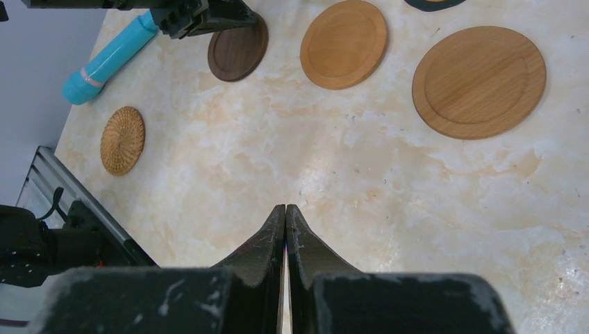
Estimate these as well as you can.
Which is at less depth: the point at (146, 98) or the point at (280, 252)?
Answer:
The point at (280, 252)
Looking at this photo, what's the depth of the point at (19, 239)?
Answer:
About 34.6 cm
how far behind the point at (561, 72), depth-wise, is the point at (144, 56)?
Answer:
About 25.7 cm
If you measured straight from the point at (146, 98) to the point at (144, 56) with a ruler, what would you get?
Answer:
About 7.4 cm
what depth is the point at (541, 106) at
Answer:
About 21.4 cm
Find the distance between the point at (345, 171) and the camera.
Answer:
About 28.0 cm
